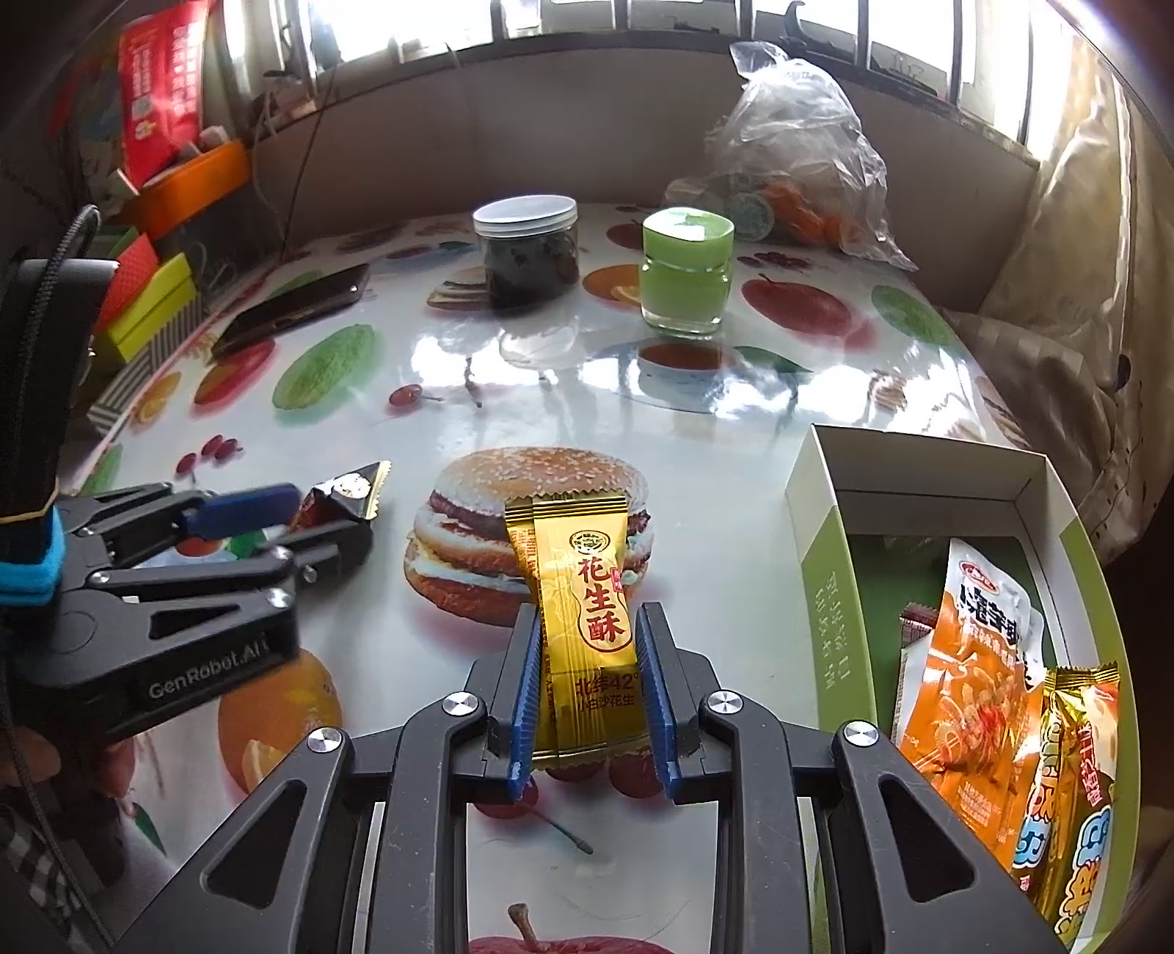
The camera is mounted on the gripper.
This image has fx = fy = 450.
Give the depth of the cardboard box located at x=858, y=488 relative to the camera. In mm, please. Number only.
163
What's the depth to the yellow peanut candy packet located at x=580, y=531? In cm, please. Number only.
13.3
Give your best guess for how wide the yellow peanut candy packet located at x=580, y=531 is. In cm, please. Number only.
2.2
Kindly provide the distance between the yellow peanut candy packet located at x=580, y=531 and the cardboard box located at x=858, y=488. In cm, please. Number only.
11.9
